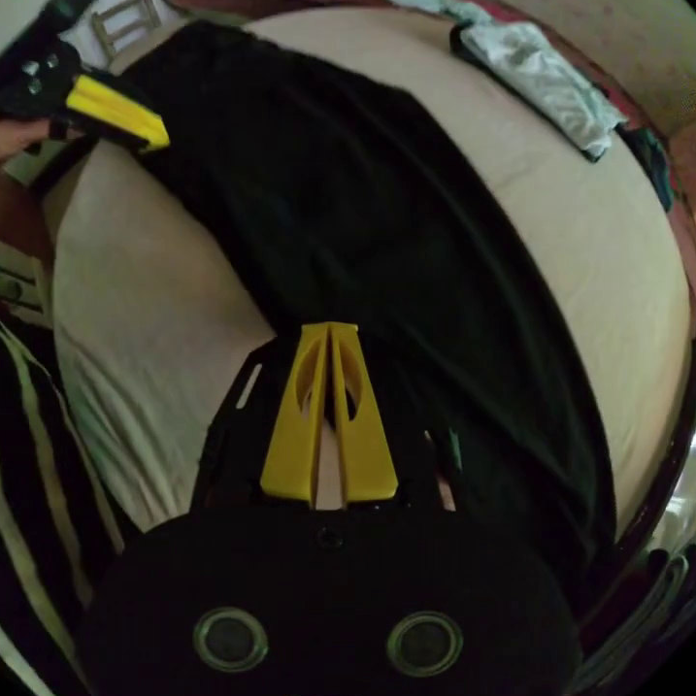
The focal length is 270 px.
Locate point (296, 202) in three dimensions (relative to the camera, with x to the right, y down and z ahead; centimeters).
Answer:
(-4.1, -11.9, 20.1)

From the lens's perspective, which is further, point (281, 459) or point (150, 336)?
point (150, 336)

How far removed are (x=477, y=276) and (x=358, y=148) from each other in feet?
0.515

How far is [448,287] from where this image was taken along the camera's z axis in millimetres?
208

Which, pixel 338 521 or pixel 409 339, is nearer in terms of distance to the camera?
pixel 338 521

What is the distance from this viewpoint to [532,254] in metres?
0.228

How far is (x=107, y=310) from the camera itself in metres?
0.183

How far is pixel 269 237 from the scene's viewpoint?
0.627ft

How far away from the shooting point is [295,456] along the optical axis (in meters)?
0.068

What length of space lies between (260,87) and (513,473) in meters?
0.465

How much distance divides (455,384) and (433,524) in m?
0.164

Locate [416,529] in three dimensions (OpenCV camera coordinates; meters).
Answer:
(0.015, 0.038, 0.049)

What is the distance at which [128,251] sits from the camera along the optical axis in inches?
7.45

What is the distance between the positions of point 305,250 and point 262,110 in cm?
17.6

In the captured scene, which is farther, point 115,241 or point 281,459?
point 115,241

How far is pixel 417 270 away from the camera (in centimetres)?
20.7

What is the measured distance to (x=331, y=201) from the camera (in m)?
0.203

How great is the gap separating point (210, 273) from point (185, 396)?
0.100m

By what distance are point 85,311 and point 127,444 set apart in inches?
5.13

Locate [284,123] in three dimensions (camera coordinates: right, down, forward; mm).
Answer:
(-58, -217, 204)

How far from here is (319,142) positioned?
20.6 centimetres
